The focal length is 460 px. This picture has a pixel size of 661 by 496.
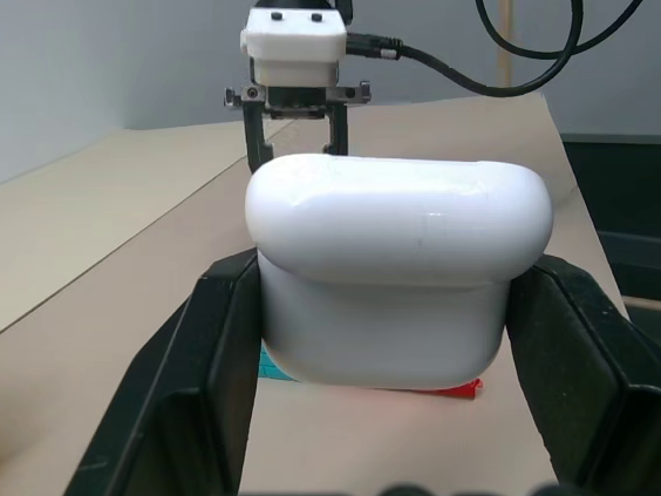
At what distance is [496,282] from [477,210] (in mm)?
14

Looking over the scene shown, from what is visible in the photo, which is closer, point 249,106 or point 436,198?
point 436,198

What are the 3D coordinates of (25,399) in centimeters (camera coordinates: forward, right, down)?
(24.3, -16.0, 8.0)

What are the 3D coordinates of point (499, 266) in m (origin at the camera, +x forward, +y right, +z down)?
(0.073, 0.027, 0.003)

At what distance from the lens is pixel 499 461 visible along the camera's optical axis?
0.539 ft

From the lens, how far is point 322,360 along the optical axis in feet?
0.292

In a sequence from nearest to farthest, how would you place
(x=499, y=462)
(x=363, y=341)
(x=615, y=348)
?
(x=615, y=348)
(x=363, y=341)
(x=499, y=462)

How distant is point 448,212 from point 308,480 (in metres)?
0.139

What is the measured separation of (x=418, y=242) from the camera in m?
0.071

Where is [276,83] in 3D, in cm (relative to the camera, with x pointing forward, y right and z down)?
(24.6, -2.9, -8.8)

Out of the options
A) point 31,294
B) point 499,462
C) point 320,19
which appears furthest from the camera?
point 31,294

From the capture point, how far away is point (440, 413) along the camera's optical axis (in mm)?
190

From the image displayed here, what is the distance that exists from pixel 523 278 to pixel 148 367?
0.066 meters

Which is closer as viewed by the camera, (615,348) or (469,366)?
(615,348)

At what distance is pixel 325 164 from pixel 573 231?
11.31 inches

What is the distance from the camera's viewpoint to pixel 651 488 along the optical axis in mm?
61

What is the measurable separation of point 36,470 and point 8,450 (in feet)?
0.079

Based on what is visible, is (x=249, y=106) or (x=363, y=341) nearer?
(x=363, y=341)

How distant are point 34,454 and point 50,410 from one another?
1.07 inches

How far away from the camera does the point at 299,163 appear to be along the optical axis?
0.074 metres

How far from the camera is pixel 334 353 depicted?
0.088 meters

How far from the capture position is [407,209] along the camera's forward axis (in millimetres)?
71

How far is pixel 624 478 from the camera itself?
2.54 inches
